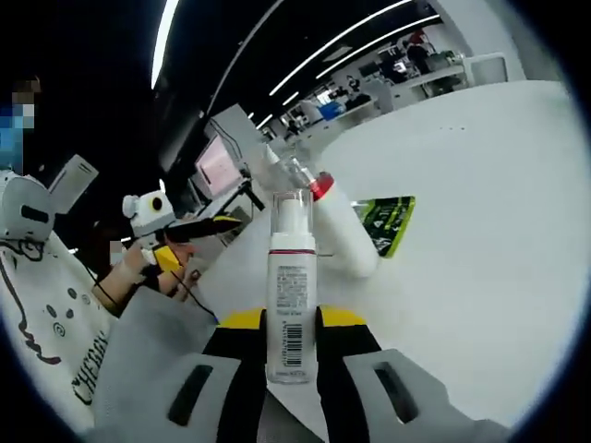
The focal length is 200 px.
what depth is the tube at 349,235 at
19 cm.
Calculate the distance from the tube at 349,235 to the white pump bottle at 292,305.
11 cm.
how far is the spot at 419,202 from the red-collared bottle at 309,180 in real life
19 cm.
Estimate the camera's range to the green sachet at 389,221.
26 cm.
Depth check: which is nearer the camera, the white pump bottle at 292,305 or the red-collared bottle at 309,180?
The white pump bottle.
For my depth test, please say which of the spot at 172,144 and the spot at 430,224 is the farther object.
The spot at 172,144.
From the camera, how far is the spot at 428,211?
23 cm.
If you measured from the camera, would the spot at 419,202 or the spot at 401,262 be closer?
The spot at 401,262.
